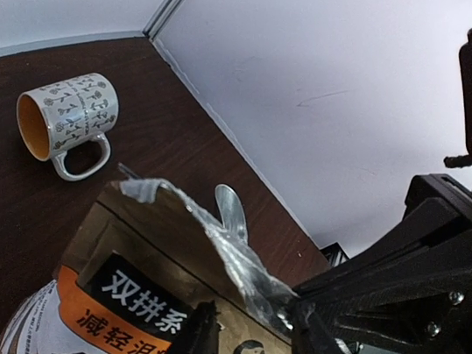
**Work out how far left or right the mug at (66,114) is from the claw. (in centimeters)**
Something like 21.6 cm left.

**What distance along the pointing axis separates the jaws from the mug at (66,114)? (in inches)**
8.7 in from the fingertips.

